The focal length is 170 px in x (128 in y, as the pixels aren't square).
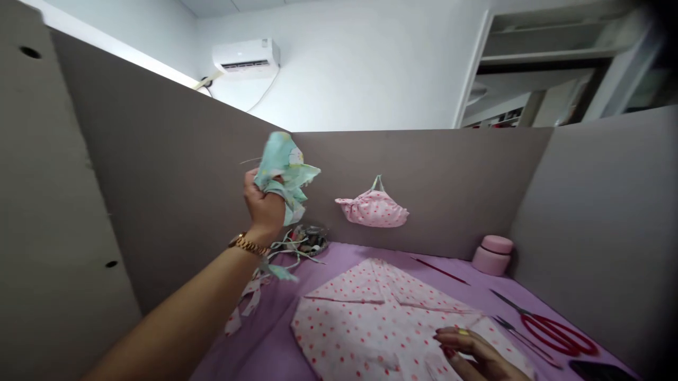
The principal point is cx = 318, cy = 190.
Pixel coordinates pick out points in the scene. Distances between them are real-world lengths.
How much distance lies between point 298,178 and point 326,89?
237.5cm

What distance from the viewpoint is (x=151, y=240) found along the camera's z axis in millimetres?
610

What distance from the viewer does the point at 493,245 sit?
55.5 cm

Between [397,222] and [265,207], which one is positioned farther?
[397,222]

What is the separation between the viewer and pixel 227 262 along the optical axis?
0.195m

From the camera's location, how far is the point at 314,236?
70.2cm

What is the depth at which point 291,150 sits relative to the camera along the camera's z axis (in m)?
0.251

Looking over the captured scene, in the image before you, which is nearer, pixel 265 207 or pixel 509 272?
pixel 265 207

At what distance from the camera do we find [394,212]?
53.9cm

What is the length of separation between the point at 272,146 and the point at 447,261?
809 millimetres

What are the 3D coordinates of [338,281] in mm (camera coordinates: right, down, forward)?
(59, 356, 487)

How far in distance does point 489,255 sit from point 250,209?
2.609ft

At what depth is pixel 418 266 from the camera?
1.911 ft

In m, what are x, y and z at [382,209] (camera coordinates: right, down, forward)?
(0.208, 0.082, 0.540)

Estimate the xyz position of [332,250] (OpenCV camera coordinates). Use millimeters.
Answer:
(55, 318, 660)

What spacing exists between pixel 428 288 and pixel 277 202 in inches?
22.51

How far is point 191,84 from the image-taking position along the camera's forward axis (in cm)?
201.1

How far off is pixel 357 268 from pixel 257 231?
0.480 metres

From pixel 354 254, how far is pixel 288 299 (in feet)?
1.015

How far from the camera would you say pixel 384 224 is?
0.552m
